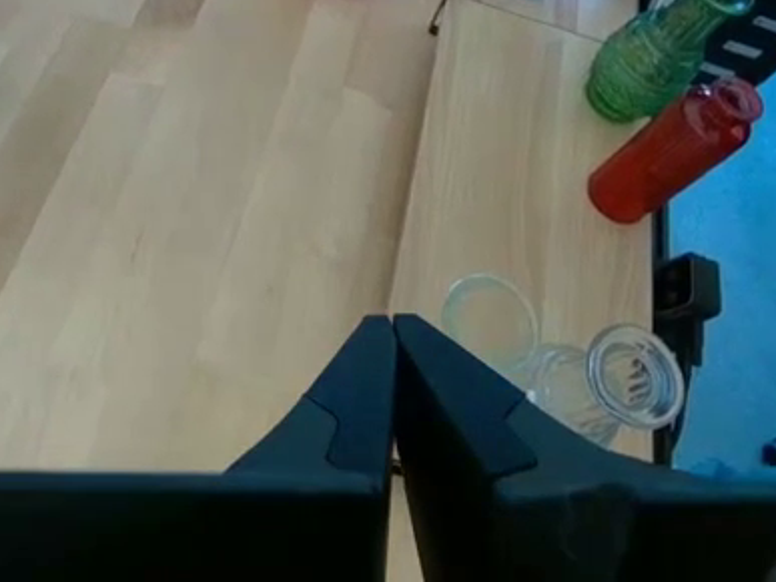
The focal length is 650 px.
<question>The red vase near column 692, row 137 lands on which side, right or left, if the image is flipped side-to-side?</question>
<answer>left</answer>
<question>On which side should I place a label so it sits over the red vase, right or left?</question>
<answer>right</answer>
